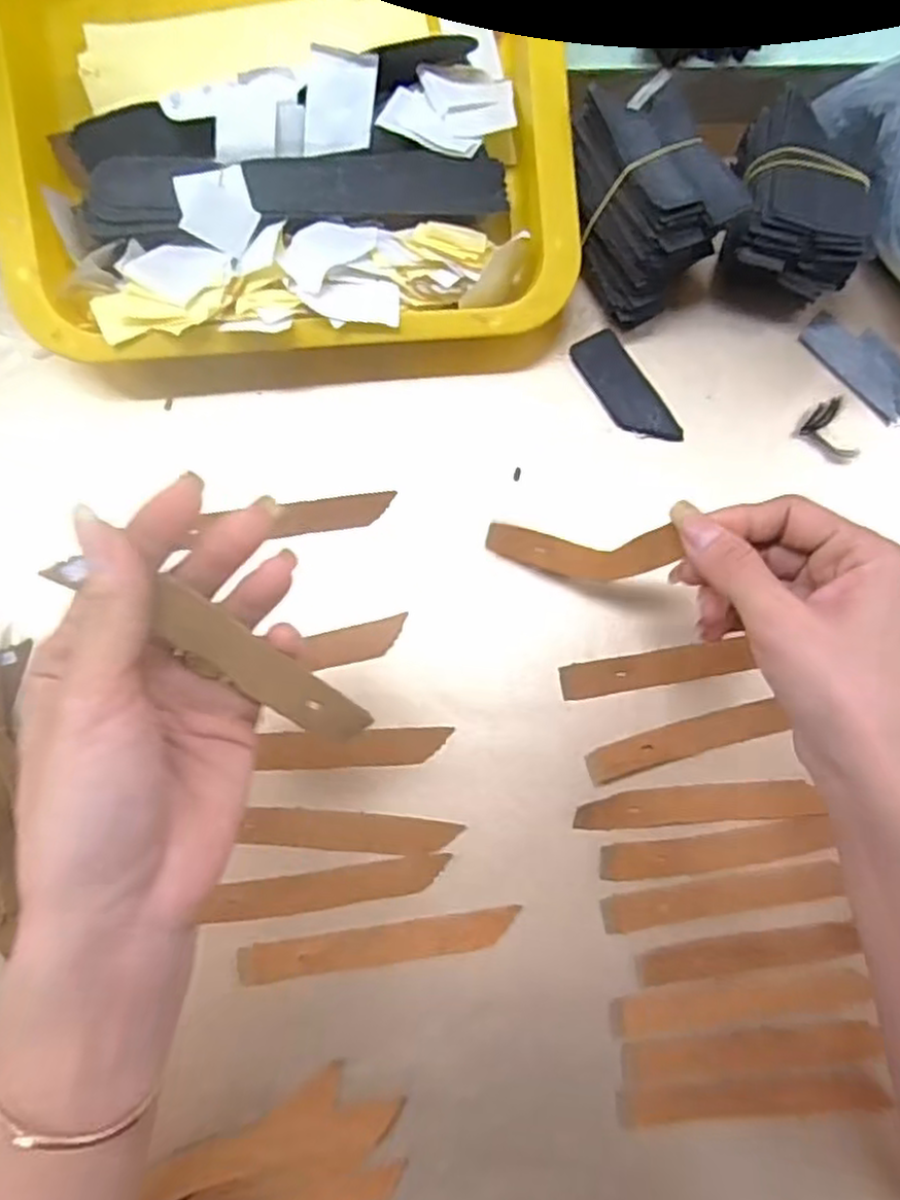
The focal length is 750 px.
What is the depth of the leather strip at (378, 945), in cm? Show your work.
Opposite edges: (237, 967), (510, 927)
True span ≈ 12.5 cm
Apparent span = √((510 - 237)² + (967 - 927)²) = 276 px
Distance from the camera = focal length · true span / apparent span = 750 · 12.5 / 276 = 34.0 cm
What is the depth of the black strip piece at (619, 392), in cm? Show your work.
Opposite edges: (600, 330), (677, 442)
True span ≈ 6.9 cm
Apparent span = √((677 - 600)² + (442 - 330)²) = 136 px
Distance from the camera = focal length · true span / apparent span = 750 · 6.9 / 136 = 38.1 cm
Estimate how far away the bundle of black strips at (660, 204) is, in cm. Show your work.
Opposite edges: (654, 76), (654, 317)
True span ≈ 11.6 cm
Apparent span = 317 - 76 = 241 px
Distance from the camera = focal length · true span / apparent span = 750 · 11.6 / 241 = 36.1 cm
